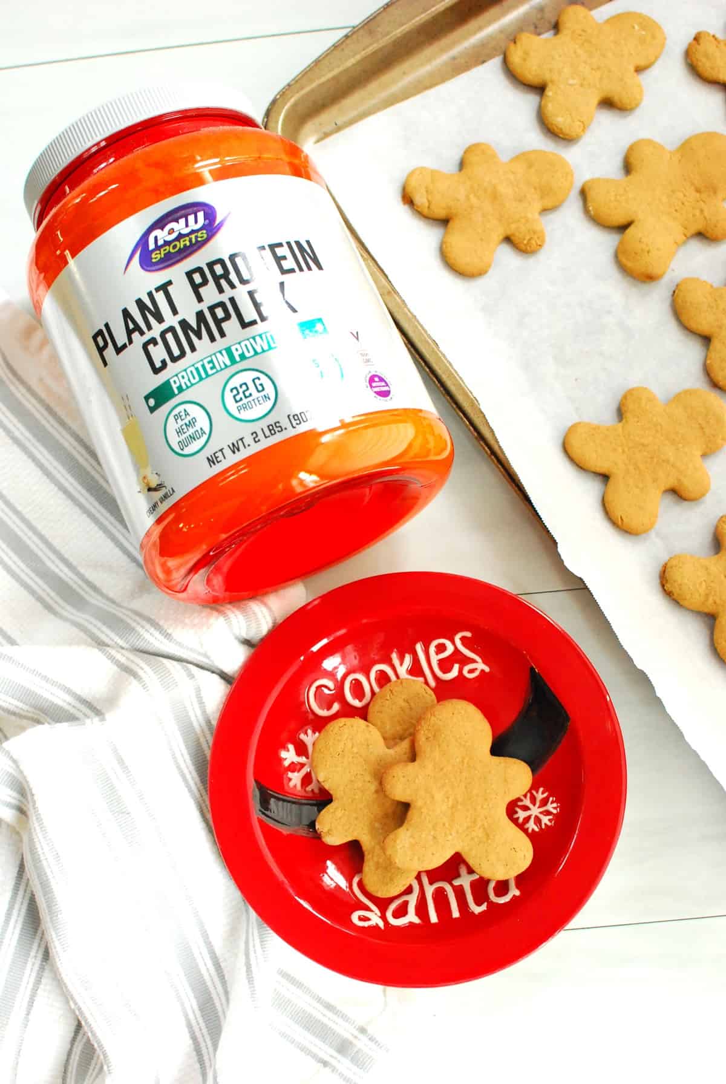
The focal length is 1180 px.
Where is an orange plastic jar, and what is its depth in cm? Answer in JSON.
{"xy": [224, 343], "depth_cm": 52.0}
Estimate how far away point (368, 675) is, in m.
0.655
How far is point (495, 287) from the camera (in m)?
0.685
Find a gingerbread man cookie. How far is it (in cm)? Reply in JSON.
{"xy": [457, 798], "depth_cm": 60.9}
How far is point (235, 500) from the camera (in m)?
0.519
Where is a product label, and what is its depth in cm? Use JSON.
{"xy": [220, 335], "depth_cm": 52.0}
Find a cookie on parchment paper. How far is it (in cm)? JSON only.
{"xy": [490, 202], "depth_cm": 67.8}
